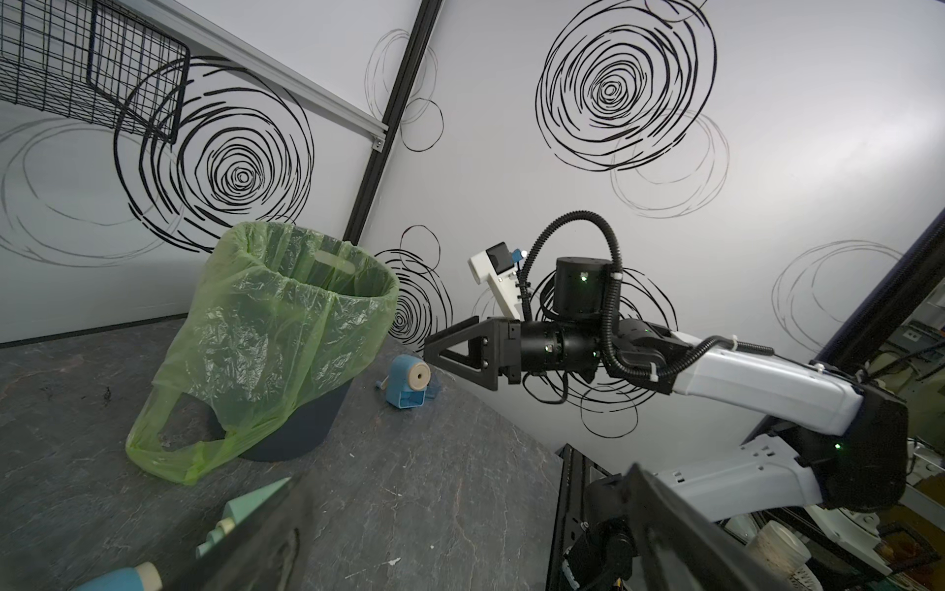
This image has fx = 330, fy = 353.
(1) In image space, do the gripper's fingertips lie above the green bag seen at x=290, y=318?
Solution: No.
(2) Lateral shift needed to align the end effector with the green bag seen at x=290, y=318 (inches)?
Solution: Lining my fingers up with the green bag takes a sideways move of 7.0 inches to the left.
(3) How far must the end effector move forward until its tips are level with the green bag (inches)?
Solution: The axial distance from the jaws to the green bag is 8.8 inches.
